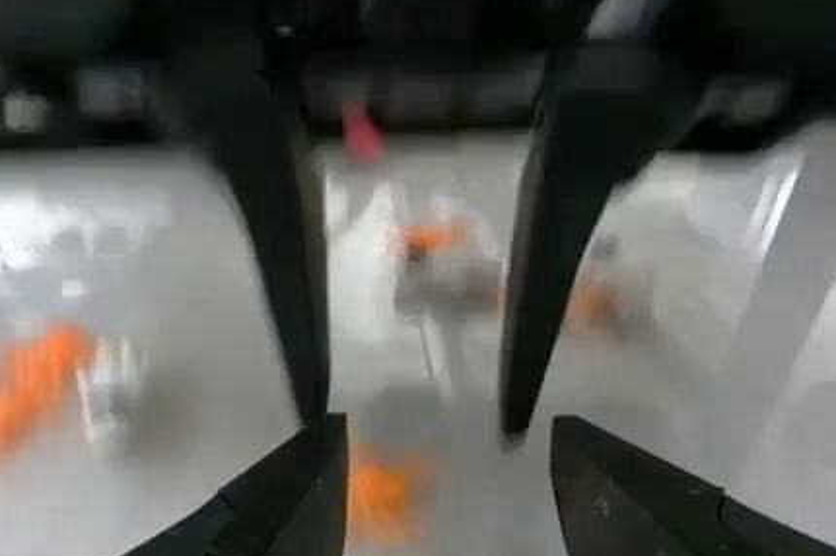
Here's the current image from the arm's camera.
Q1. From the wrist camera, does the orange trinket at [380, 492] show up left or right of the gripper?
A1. left

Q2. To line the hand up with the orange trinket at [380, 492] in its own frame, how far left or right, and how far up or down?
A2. 1.3 cm left / 2.6 cm down

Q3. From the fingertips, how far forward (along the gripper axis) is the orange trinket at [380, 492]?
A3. 2.4 cm

